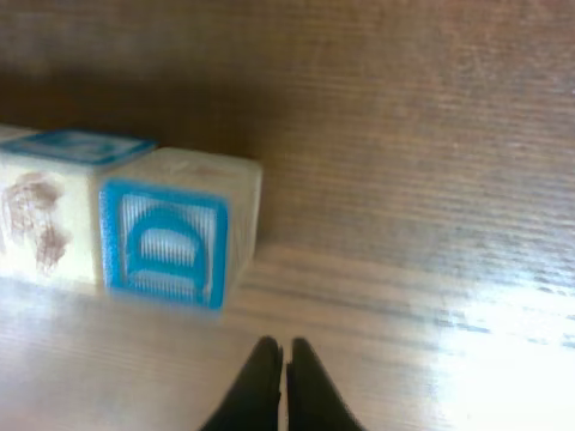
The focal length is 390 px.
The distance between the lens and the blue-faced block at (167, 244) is 8.6 cm.
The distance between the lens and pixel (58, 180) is 8.6 cm.
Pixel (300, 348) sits 8.6 cm from the camera.
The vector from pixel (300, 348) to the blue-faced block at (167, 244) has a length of 3.7 cm.
